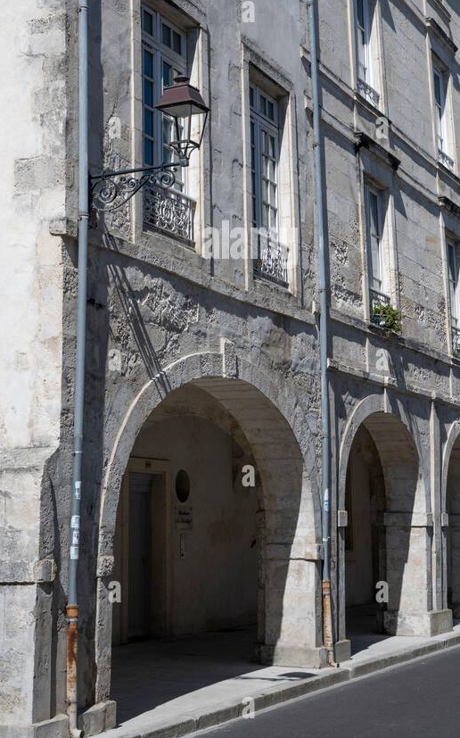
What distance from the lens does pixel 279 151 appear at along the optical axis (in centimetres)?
1289

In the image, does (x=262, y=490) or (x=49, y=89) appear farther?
(x=262, y=490)

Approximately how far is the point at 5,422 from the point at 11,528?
2.66 ft

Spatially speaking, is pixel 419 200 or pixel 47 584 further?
pixel 419 200

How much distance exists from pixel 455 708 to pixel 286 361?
12.4 ft

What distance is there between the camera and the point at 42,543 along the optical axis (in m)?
8.00

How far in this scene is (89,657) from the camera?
8499mm

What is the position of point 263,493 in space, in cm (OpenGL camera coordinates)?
(35, -129, -1273)

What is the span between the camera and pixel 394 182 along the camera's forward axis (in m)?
16.2

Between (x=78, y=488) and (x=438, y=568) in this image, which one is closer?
(x=78, y=488)

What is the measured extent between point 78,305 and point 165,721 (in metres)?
3.14

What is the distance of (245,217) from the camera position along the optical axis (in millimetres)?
11505

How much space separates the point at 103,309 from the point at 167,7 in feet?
10.1

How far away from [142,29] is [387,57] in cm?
704

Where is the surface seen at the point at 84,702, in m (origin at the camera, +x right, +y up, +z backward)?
(-0.98, -2.25, -8.38)

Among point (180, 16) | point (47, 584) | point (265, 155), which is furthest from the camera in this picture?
point (265, 155)

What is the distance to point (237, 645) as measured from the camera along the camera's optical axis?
1461 cm

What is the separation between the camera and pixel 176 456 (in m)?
15.8

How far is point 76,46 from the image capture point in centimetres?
873

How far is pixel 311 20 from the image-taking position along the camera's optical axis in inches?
532

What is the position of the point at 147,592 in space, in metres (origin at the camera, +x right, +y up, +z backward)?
(-1.03, -2.78, -15.43)

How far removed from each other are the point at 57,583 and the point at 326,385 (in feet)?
18.1

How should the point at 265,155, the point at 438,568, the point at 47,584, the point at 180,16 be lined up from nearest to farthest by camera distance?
the point at 47,584
the point at 180,16
the point at 265,155
the point at 438,568
